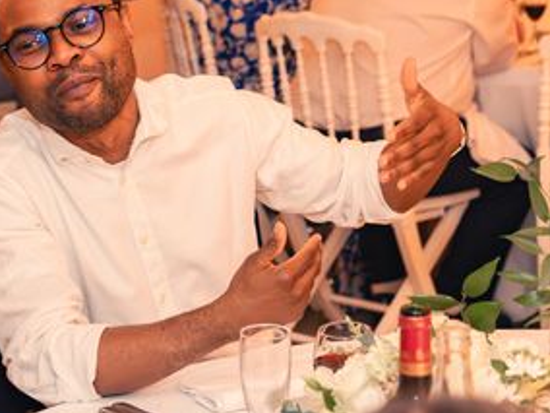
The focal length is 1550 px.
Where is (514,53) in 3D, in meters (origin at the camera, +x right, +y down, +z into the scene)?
(0.73, -0.47, 4.74)

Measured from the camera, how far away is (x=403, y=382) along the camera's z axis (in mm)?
1467

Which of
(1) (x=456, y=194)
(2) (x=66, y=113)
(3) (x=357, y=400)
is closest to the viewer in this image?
(3) (x=357, y=400)

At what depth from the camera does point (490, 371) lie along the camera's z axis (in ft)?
5.09

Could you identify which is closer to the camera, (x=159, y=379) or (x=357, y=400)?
(x=357, y=400)

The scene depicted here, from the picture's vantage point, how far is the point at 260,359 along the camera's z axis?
1748 mm

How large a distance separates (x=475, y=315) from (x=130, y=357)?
0.59 metres

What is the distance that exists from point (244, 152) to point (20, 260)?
18.9 inches

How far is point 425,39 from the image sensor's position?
454 centimetres

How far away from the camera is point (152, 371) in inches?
81.4

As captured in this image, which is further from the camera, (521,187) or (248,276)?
(521,187)

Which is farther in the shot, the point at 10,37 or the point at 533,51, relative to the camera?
the point at 533,51

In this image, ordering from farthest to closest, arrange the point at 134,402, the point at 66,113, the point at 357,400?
the point at 66,113
the point at 134,402
the point at 357,400

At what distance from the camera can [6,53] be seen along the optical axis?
8.08 ft

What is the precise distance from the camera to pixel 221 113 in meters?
2.59

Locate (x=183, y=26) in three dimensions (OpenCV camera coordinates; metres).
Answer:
(-0.29, -0.57, 5.01)

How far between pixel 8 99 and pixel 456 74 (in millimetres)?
2144

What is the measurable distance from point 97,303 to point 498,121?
8.13 ft

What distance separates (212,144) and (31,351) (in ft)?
1.84

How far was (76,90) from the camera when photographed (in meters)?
2.41

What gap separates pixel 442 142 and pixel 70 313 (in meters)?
0.68

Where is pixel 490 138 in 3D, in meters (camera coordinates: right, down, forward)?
(0.63, -0.20, 4.50)

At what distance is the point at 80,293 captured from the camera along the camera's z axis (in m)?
2.33
